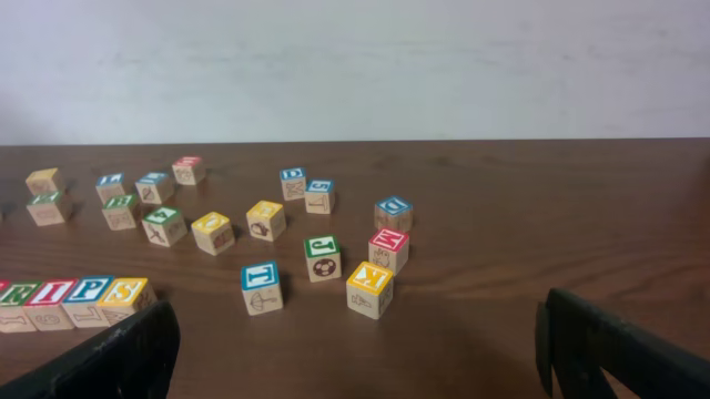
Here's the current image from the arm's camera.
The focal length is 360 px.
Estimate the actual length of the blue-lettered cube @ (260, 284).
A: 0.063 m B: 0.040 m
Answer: B
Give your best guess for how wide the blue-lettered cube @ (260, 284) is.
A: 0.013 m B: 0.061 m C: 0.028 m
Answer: C
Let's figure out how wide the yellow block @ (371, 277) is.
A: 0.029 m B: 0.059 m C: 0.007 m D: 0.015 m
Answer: A
